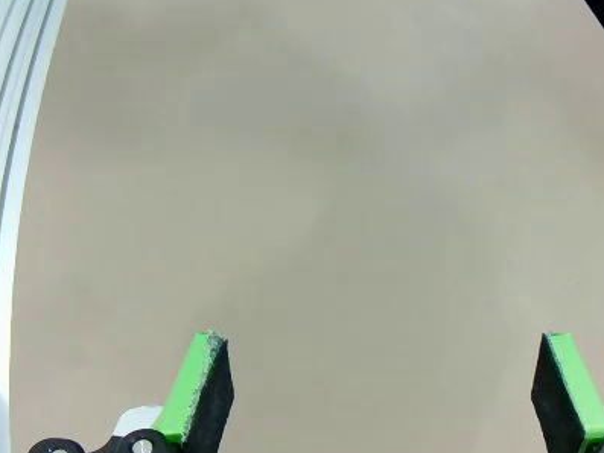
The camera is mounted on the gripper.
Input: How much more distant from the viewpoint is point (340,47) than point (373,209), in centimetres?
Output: 8.2 centimetres.
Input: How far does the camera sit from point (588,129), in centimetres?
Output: Close to 46.5 centimetres.
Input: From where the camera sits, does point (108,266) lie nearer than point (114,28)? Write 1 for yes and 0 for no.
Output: 1
